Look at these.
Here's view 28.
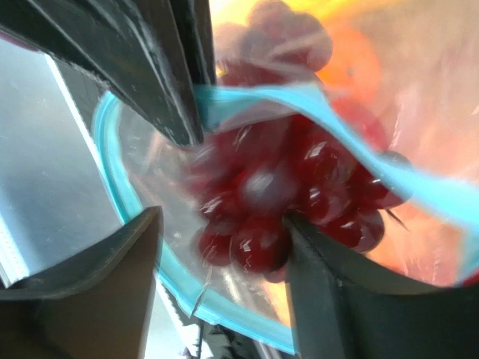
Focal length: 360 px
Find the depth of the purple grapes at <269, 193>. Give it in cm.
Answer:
12.4
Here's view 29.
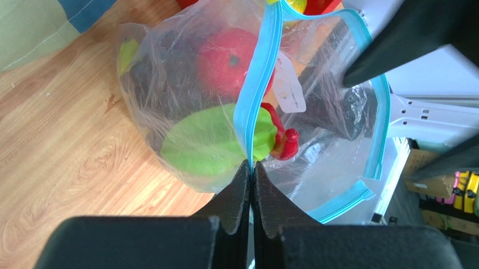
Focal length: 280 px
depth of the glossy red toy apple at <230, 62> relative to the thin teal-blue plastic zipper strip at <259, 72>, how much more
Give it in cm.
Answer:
4.8
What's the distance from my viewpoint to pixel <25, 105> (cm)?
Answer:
27.8
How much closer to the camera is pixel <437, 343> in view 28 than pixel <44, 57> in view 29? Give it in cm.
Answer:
23.4
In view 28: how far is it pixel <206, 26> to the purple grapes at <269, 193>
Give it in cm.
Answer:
6.7
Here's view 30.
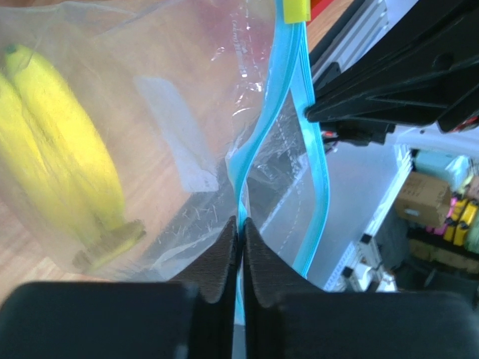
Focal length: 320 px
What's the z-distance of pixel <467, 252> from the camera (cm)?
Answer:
358.1
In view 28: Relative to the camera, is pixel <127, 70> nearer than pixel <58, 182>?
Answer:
yes
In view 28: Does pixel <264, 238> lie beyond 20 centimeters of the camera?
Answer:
no
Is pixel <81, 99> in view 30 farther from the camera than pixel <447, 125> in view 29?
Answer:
no
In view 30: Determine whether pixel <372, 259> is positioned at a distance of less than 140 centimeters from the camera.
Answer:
yes
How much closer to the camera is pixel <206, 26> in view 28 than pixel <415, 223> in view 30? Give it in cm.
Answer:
366.2
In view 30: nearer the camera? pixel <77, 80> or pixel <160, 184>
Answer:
pixel <77, 80>
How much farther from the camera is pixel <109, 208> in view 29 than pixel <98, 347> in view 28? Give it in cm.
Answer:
26.2
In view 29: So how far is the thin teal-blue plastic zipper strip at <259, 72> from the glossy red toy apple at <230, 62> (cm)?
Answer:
5.3
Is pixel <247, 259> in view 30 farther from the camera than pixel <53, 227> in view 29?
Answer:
no
